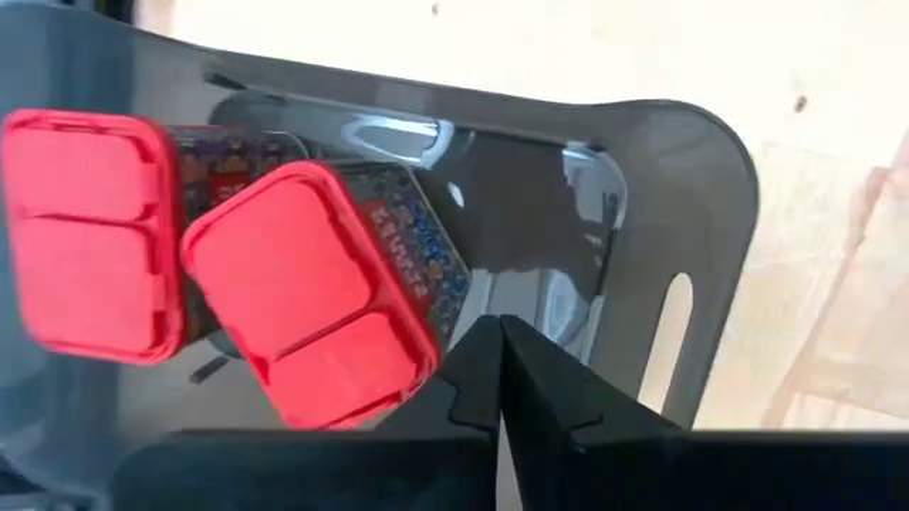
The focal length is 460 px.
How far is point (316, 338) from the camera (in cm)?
11.2
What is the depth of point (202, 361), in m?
0.214
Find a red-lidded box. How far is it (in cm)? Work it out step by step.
Position in the image: (317, 310)
Endpoints: (242, 190), (382, 409)
Size in the image = √((382 - 242)² + (409 - 190)²) = 260 px
Real size ≈ 6.2 cm
Distance = focal length × real size / size in the image = 460 × 6.2 / 260 = 11.0 cm
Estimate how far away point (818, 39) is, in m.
0.157
